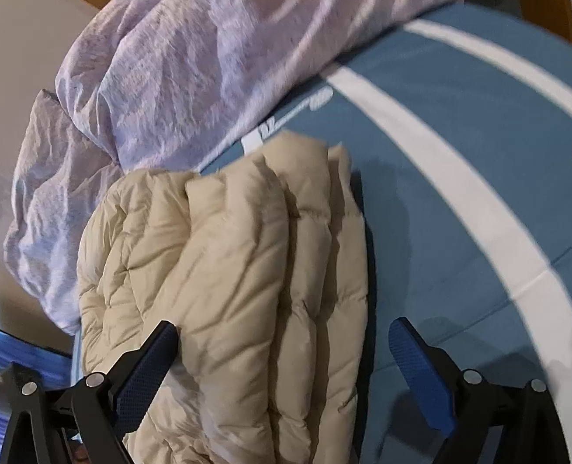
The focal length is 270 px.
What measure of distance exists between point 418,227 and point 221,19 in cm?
28.8

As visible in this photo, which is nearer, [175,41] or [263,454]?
[263,454]

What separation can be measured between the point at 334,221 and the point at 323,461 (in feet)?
0.41

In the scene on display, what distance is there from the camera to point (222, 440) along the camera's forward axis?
8.4 centimetres

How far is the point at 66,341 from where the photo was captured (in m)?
0.87

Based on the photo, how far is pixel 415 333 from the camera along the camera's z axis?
0.09 m

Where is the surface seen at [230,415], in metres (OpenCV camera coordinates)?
(-0.022, 0.072, 0.087)

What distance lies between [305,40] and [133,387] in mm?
330

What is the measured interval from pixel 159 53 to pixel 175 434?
0.36 m

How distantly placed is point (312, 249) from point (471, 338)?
0.09 metres

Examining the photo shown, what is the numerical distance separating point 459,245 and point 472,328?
4.4cm

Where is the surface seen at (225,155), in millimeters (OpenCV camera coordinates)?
(-80, -103, 346)

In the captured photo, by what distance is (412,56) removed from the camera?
0.21 m

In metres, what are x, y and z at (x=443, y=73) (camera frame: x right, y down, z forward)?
(0.135, -0.139, 0.174)

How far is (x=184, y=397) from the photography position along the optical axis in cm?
9.6

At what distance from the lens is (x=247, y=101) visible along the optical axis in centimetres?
30.7

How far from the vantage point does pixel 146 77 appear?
269 millimetres

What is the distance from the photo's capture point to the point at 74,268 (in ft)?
1.59

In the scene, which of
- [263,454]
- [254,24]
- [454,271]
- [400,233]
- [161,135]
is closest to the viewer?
[263,454]

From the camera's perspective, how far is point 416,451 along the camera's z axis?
85 millimetres

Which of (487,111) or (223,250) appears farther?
(487,111)

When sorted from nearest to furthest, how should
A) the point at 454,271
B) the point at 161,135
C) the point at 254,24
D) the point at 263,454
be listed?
1. the point at 263,454
2. the point at 454,271
3. the point at 254,24
4. the point at 161,135

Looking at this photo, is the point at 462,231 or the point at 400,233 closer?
the point at 462,231
